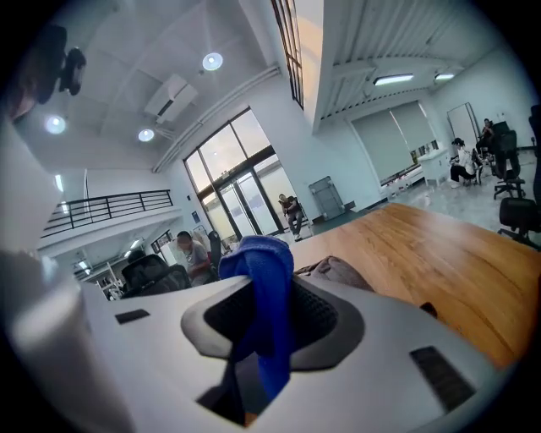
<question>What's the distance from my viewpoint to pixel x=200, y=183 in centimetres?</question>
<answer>477 cm</answer>
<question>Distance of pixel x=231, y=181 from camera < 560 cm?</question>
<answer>Yes</answer>
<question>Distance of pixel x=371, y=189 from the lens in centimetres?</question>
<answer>301 cm</answer>
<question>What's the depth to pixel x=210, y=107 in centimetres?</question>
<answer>330 cm</answer>
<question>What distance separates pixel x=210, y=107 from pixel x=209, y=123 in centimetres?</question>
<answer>57 cm</answer>
